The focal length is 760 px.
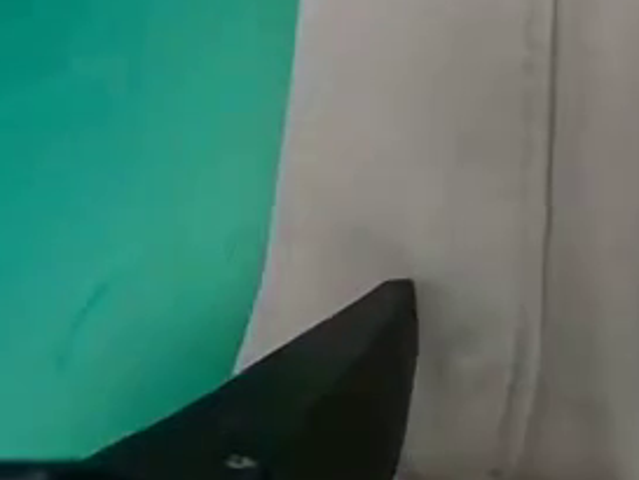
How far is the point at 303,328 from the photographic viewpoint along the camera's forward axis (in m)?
0.125

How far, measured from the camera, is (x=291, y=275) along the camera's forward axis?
12.6 centimetres

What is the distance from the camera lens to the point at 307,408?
7.1cm

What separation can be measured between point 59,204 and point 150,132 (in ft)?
0.059

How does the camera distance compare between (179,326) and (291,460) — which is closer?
(291,460)

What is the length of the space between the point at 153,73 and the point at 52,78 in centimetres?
1.6

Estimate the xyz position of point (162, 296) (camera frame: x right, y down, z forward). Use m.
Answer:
(-0.024, 0.009, 0.131)

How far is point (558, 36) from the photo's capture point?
0.098 m

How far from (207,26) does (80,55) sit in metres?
0.021

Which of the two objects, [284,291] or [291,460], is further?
[284,291]

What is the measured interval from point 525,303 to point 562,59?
0.035 m

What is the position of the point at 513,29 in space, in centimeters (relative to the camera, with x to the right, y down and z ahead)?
(2.6, -2.9, 10.0)

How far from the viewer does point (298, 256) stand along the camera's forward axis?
0.410ft

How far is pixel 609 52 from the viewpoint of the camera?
96mm

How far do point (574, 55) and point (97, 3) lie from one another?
0.262ft

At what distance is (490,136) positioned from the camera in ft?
0.345

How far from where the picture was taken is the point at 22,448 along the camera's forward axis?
0.132m

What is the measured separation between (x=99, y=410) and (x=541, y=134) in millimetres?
81

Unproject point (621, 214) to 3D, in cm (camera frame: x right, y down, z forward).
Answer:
(4.2, -0.3, 10.0)

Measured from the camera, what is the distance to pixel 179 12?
0.428 feet
